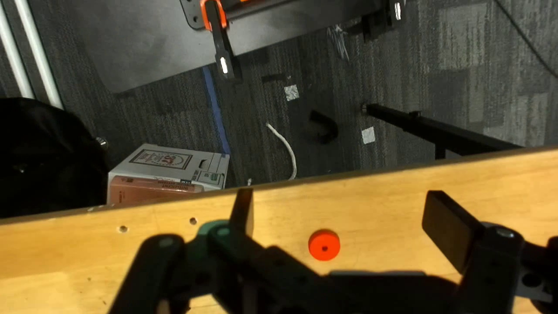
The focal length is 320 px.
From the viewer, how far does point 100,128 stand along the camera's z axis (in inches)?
47.83

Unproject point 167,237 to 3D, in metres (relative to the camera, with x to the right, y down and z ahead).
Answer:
(-0.038, 0.027, 0.107)

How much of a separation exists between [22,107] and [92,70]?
0.816ft

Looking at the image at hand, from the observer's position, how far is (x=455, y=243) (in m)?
0.133

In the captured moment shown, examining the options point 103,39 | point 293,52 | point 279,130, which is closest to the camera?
point 103,39

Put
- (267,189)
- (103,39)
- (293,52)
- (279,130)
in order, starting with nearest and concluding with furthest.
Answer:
(267,189)
(103,39)
(293,52)
(279,130)

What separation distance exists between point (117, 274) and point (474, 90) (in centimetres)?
133.1

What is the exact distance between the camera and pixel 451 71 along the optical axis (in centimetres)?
120.9

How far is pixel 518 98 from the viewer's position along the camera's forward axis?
1.253 meters

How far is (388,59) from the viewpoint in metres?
1.185

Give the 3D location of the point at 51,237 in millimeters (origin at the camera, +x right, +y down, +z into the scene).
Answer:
(-262, 90, 367)

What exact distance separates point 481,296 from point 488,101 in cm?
142.4

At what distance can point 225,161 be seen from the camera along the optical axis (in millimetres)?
1181

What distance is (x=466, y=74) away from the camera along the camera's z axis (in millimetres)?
1216

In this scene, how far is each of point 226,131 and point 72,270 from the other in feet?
2.916

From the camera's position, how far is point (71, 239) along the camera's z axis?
36.9 cm

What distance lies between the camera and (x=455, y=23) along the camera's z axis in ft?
3.815

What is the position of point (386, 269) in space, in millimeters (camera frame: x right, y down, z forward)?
(130, 136, 394)

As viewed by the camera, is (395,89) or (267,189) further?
(395,89)

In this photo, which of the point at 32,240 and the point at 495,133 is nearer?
the point at 32,240

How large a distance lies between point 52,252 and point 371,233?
372 millimetres

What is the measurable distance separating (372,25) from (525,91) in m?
1.129

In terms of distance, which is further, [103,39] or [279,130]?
[279,130]
